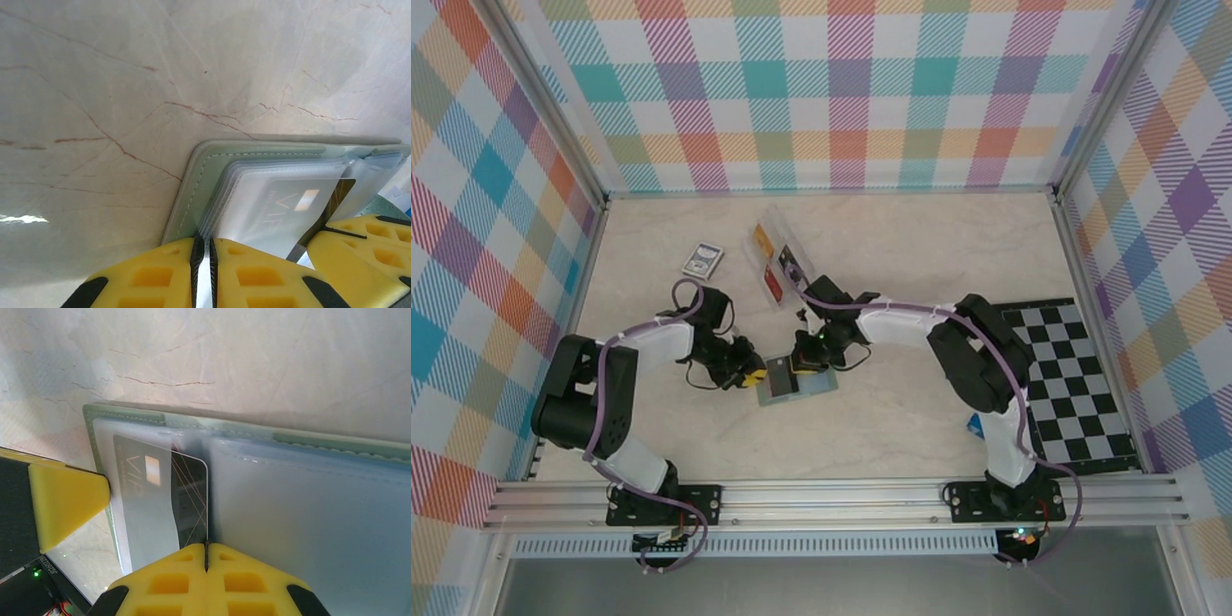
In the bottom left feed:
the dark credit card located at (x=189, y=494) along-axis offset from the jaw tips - 0.9 centimeters
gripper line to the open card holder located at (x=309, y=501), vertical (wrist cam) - up: 3.3 centimeters
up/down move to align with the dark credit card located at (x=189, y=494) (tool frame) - up: 2.2 centimeters
